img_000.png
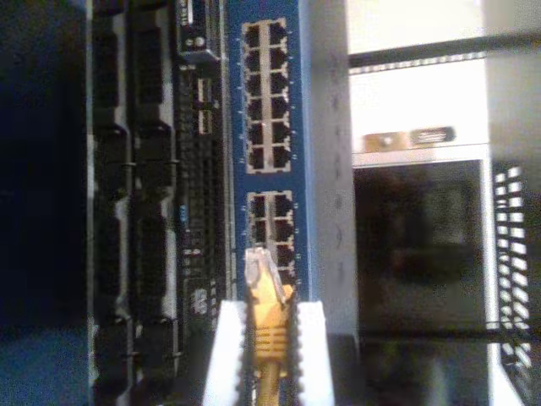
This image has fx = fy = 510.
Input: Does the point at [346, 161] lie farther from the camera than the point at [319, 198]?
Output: Yes.
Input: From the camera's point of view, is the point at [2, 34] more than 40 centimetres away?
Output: No.
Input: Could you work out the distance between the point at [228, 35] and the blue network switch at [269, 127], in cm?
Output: Roughly 5.9 centimetres.
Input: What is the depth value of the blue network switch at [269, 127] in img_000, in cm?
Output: Roughly 29.8 centimetres.
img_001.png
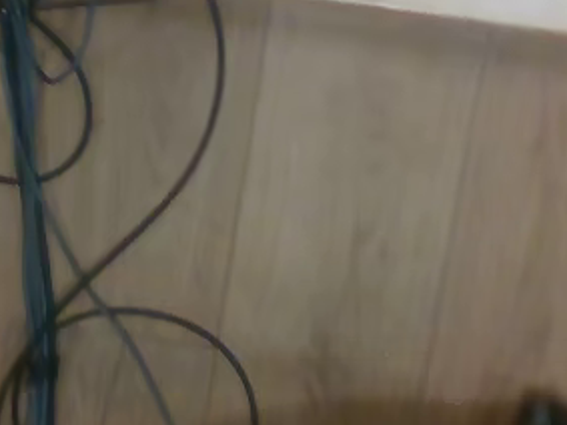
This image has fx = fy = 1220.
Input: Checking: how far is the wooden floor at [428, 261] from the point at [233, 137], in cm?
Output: Roughly 8.4 centimetres.
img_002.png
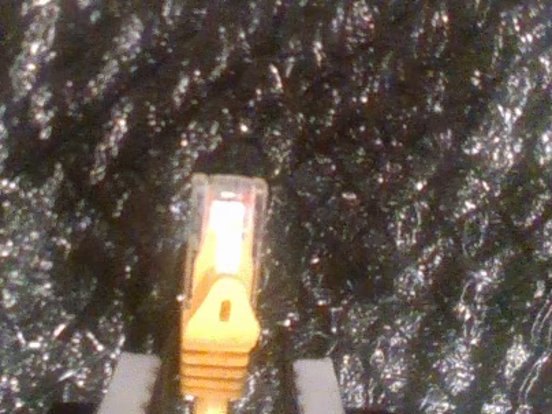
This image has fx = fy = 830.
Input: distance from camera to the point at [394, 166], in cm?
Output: Roughly 15.0 centimetres.
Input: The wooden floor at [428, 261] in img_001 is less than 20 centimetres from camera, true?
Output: No.
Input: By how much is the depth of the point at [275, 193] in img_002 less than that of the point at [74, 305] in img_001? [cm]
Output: 30.0 centimetres.
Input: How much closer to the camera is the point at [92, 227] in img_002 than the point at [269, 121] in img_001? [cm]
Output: 29.1 centimetres.
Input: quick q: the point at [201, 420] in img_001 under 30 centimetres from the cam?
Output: No.
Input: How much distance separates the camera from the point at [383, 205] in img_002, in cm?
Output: Roughly 15.3 centimetres.
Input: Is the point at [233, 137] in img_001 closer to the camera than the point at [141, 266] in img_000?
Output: No.
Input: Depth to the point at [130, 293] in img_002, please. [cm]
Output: Roughly 15.2 centimetres.
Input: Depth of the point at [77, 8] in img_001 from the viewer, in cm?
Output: Roughly 43.0 centimetres.
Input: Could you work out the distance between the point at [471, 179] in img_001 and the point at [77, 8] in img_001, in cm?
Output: Roughly 15.4 centimetres.
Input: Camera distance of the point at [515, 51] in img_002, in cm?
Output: Roughly 14.5 centimetres.
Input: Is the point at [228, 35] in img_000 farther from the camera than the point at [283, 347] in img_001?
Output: No.
